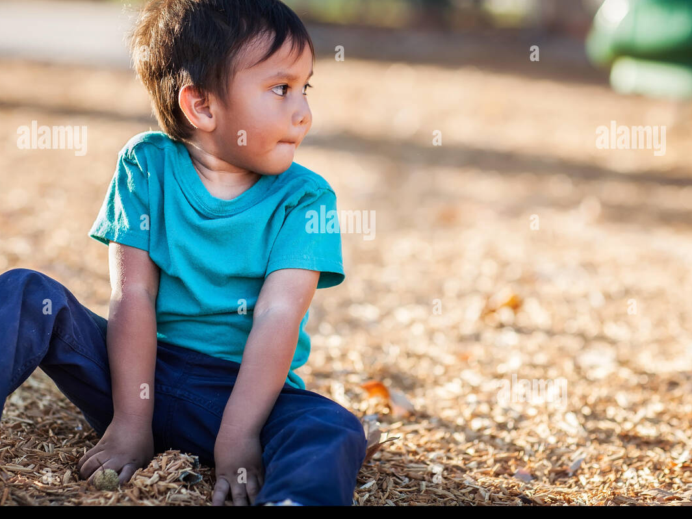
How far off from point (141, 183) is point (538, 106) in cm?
825

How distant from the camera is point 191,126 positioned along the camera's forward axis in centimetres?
222

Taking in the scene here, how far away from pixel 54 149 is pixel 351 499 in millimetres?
5211

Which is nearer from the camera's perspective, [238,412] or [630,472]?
[238,412]

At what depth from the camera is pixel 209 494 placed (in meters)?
2.04

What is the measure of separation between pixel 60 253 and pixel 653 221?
394 cm

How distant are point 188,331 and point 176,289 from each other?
0.12 m

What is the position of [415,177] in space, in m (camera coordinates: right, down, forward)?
(0.55, -0.64, 6.66)

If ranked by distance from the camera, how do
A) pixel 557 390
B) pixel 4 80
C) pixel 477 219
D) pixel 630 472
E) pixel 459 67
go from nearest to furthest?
pixel 630 472
pixel 557 390
pixel 477 219
pixel 4 80
pixel 459 67

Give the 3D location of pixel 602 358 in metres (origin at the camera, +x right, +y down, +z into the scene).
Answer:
(1.08, 0.42, 3.58)

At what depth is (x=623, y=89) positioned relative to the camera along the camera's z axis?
28.4 ft

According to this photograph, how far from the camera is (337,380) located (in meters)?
3.16

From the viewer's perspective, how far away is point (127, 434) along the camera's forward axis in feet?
6.86

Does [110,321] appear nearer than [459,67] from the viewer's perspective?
Yes

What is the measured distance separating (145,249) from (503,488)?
46.3 inches

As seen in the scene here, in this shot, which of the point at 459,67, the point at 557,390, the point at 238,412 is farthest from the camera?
the point at 459,67

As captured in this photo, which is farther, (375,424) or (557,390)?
(557,390)

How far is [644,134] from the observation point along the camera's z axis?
8863mm

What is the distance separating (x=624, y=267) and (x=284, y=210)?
323cm

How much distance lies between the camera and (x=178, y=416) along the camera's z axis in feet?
7.13

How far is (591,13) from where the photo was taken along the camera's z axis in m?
17.7

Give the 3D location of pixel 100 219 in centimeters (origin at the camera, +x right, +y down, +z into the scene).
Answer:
(-63, -10, 218)

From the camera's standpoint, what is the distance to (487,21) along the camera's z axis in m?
17.3
